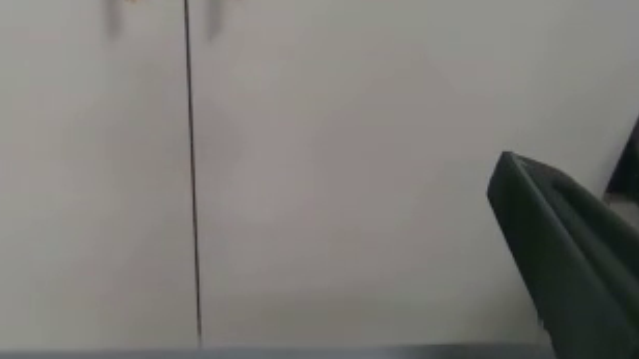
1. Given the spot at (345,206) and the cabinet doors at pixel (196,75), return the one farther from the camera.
The spot at (345,206)
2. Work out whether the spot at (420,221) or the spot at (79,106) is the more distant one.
The spot at (420,221)
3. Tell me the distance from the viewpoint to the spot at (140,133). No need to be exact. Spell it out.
Sixty-one centimetres
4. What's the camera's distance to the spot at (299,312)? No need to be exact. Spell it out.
Eighty centimetres
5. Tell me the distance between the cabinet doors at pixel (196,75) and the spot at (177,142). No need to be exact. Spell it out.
Seven centimetres
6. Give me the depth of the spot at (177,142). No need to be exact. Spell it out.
Sixty-two centimetres
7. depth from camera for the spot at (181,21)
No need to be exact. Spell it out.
Fifty-four centimetres
